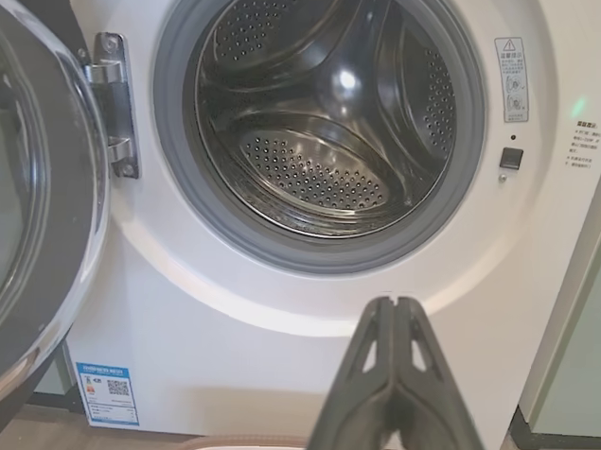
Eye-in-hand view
is the surface at x=58, y=110 nearer to camera compared to the surface at x=536, y=352
Reply YES or NO. YES
I'd like to know which is nearer the camera: the surface at x=132, y=257 or the surface at x=60, y=171. Answer in a sentence. The surface at x=60, y=171 is in front.
Distance from camera: which is greater, the surface at x=573, y=119 or the surface at x=197, y=212? Answer in a sentence. The surface at x=197, y=212 is more distant.
Determine whether the surface at x=187, y=88 is positioned at a distance of less than 36 cm from the camera. Reply YES or NO. NO
Roughly how far is the surface at x=197, y=212 from the surface at x=58, y=110 in the actual scene? A rough figure will do. Answer in a sentence. The distance is about 21 cm.
How far apart are the surface at x=573, y=119 and the surface at x=187, y=88 in real space, point to point? A rough figure will do. Tell me briefly. Roughly 38 cm in a straight line.
what is distance between the surface at x=60, y=171 and the surface at x=132, y=257
A rough figure will do. Tell me briefly. Somewhere around 21 cm.
